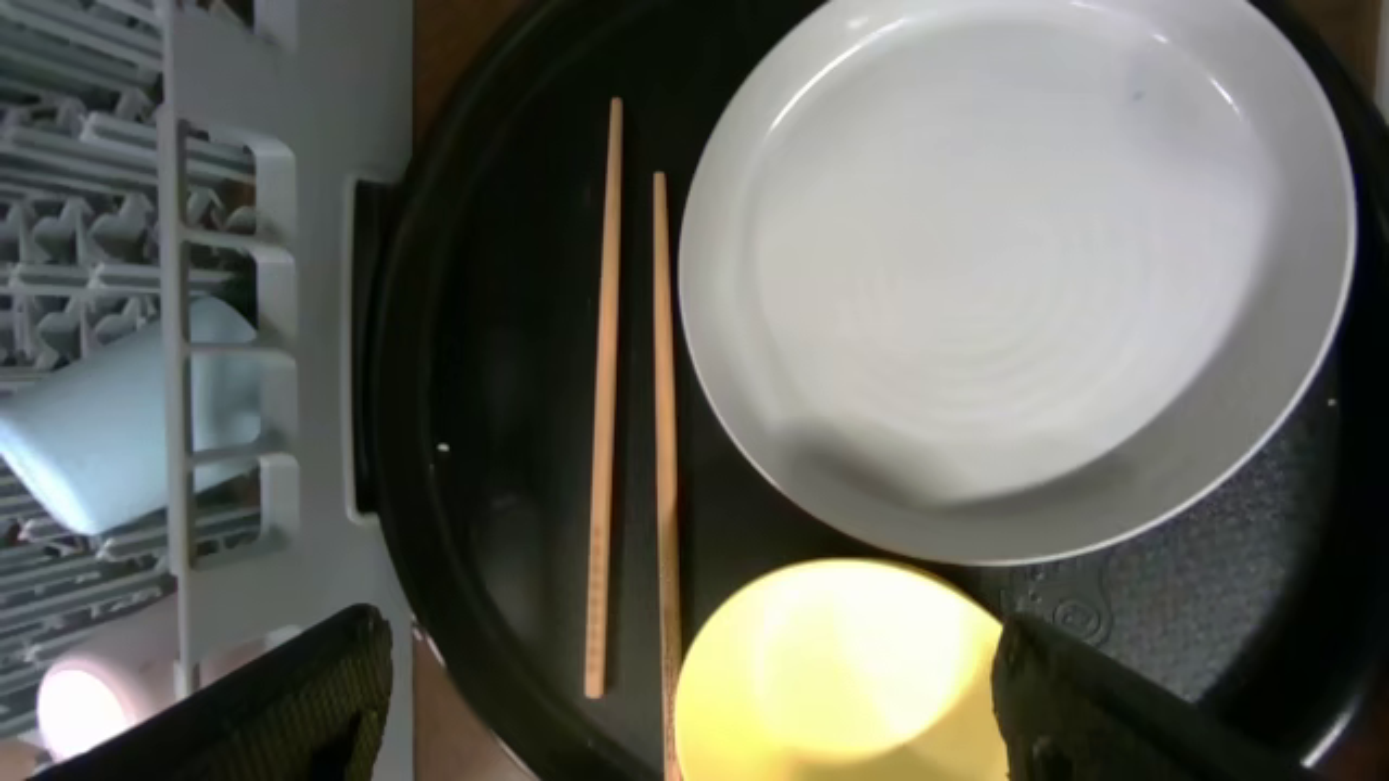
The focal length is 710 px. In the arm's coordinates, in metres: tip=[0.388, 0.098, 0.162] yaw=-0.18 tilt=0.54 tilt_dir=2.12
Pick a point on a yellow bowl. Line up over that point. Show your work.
Yellow bowl: pixel (832, 690)
Where the gripper would land: (863, 471)
Offset right in the picture: about -0.009 m
Offset up in the picture: about -0.082 m
Picture right, in the arm's axes = (cos(yaw), sin(yaw)) = (cos(-0.18), sin(-0.18)) = (0.984, -0.179)
Picture up, in the arm's axes = (-sin(yaw), cos(yaw)) = (0.179, 0.984)
Move = offset right * picture right + offset up * picture up = -0.009 * (0.984, -0.179) + (-0.082) * (0.179, 0.984) = (-0.024, -0.079) m
New position = tip + move = (0.388, 0.098) + (-0.024, -0.079) = (0.364, 0.019) m
Length of the move = sqrt((-0.024)^2 + (-0.079)^2) = 0.083 m
Lined up before moving (within 0.02 m)? 0.083 >= 0.02, so no
